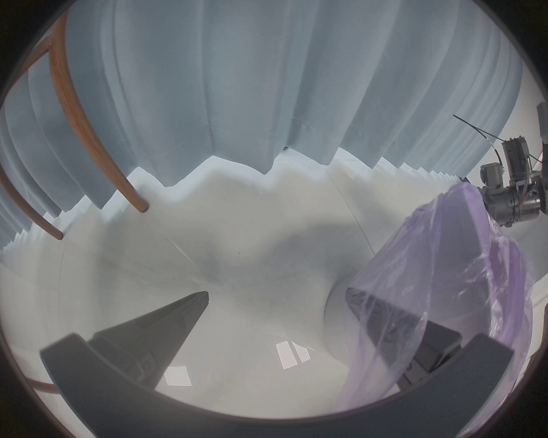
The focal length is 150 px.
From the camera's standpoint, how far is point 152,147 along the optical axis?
0.195 meters

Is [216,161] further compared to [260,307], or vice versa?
[216,161]

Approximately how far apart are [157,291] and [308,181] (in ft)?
1.362

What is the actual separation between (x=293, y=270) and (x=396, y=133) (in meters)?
0.458

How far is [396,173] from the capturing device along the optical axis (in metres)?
0.523

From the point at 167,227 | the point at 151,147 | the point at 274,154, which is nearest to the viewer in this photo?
the point at 151,147

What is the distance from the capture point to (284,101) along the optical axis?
0.229 m

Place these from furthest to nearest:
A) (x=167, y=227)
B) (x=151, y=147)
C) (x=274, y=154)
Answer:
(x=274, y=154) → (x=167, y=227) → (x=151, y=147)

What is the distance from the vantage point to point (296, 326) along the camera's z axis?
0.680ft

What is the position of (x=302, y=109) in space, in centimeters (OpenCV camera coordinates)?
(6.5, -25.3, 29.0)

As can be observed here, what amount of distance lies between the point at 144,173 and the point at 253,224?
0.341 m

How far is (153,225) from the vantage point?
253mm

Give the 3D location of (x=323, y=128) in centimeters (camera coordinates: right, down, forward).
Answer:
(11.3, -20.9, 30.0)

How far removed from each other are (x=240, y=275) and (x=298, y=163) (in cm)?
34.1

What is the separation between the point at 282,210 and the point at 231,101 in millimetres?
237

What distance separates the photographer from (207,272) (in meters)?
0.231

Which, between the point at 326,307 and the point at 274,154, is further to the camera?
the point at 274,154

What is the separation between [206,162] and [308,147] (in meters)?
0.274

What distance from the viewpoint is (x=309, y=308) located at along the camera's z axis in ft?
0.739

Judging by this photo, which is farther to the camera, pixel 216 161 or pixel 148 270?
pixel 216 161

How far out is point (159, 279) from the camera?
207 millimetres

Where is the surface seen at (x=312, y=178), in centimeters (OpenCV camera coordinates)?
(10.5, -11.1, 39.5)

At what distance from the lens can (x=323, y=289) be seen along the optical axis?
247 millimetres
